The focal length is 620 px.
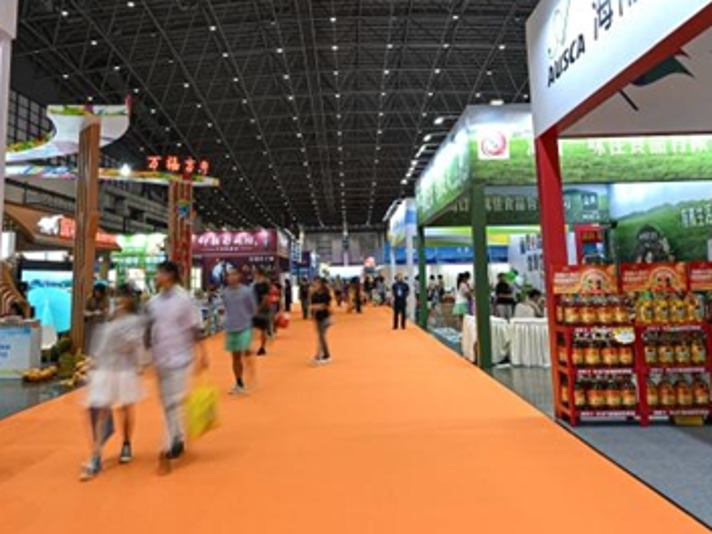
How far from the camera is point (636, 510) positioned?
11.8ft

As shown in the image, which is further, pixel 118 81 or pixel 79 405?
pixel 118 81

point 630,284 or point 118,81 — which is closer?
point 630,284

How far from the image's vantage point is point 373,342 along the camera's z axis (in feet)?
42.9

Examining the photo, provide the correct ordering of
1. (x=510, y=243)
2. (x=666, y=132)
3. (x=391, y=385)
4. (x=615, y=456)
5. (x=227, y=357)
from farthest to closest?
(x=510, y=243) > (x=227, y=357) > (x=391, y=385) > (x=666, y=132) > (x=615, y=456)

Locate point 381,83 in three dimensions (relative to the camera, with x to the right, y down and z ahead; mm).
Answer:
(819, -6238, 20471)

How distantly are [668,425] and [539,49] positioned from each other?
3.64m

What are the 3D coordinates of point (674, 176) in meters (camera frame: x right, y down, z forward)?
(4.52, -1.33, 8.96)

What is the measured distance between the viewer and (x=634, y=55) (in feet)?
12.8

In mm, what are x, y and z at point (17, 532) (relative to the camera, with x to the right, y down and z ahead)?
(-1735, 1338, 3242)

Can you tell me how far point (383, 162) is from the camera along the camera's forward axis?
1209 inches

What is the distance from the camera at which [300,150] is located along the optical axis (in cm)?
2796

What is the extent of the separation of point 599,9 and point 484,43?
44.4ft

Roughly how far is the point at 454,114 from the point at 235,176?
1411 cm

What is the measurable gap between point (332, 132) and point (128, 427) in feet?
74.0

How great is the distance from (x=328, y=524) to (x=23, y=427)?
12.0 ft

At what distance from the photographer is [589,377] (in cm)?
574

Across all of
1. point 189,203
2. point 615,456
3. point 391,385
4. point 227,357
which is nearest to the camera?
point 615,456

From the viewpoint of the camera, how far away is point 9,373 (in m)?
8.49

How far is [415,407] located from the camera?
6.38m

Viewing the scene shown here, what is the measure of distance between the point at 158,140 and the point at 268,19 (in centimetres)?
1304

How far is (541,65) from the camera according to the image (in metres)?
5.98
